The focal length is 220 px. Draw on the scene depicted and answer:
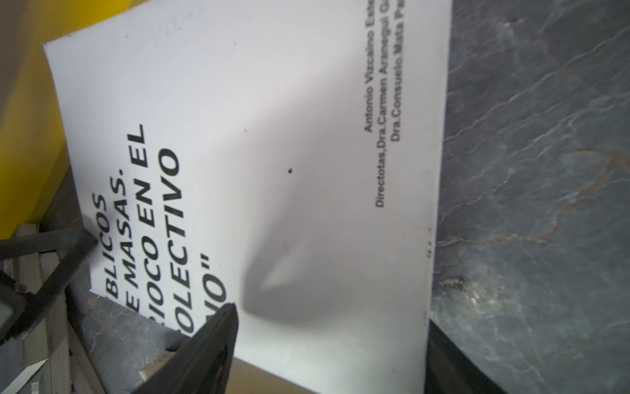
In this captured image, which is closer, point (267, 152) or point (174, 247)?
point (267, 152)

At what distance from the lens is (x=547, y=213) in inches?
3.56

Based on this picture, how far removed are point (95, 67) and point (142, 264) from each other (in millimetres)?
104

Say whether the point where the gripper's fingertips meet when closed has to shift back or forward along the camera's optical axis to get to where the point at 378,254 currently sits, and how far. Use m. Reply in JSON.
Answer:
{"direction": "back", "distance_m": 0.022}

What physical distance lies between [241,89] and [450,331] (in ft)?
0.460

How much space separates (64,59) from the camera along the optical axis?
12.8 centimetres

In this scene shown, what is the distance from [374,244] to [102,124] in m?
0.159

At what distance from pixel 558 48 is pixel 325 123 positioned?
3.76 inches

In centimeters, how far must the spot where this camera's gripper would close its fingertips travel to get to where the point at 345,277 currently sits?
3.0

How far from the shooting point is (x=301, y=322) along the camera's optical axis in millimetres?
87

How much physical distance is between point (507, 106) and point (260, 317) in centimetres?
13.4

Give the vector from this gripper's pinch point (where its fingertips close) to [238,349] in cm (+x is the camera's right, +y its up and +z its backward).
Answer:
(-3.7, -2.0, -0.9)

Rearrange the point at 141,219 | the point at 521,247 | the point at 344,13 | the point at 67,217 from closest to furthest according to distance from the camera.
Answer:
1. the point at 344,13
2. the point at 521,247
3. the point at 141,219
4. the point at 67,217

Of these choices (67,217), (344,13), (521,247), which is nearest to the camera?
(344,13)

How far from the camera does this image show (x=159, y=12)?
0.095m

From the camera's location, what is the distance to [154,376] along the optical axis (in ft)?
0.201

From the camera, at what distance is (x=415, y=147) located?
6.4cm

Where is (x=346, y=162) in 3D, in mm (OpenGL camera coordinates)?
(9, 8, -72)

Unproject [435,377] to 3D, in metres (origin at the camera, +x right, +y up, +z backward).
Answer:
(0.037, -0.056, -0.070)

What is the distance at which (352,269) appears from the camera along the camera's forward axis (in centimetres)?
7.6

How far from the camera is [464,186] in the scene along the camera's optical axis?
100mm

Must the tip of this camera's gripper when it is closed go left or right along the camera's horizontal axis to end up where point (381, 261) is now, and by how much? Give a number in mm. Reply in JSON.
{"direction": "right", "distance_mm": 22}

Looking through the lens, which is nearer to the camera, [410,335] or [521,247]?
[410,335]

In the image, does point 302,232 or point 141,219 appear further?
point 141,219

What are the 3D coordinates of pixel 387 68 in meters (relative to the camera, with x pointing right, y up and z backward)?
(0.020, 0.033, -0.064)

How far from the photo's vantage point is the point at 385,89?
0.065 metres

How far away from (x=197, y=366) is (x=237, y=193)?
0.057 metres
